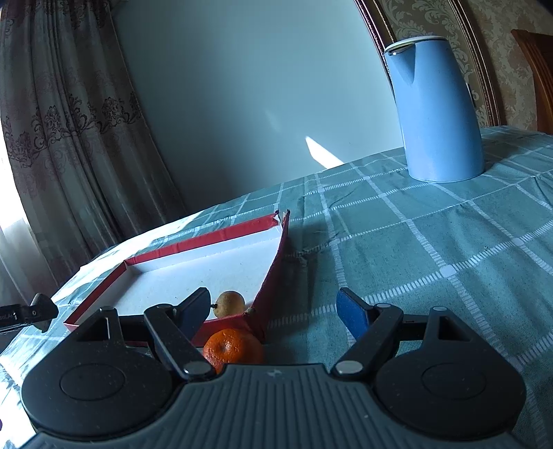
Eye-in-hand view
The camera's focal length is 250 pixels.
In camera coordinates, the surface at (156, 215) has a depth of one hundred twenty-eight centimetres.
The surface at (350, 143) appears at a camera distance of ninety-seven centimetres.
In this image, the depth of the surface at (367, 28) is roughly sixty-five centimetres.
For the surface at (458, 258) versus the surface at (183, 169), the deeper object is the surface at (183, 169).
The scene depth at the surface at (227, 142) is one hundred sixteen centimetres.
The range from the camera to the surface at (102, 53) is ninety-four centimetres.
The Euclidean distance from the surface at (367, 28) to the surface at (458, 258) measures eighty-eight centimetres.
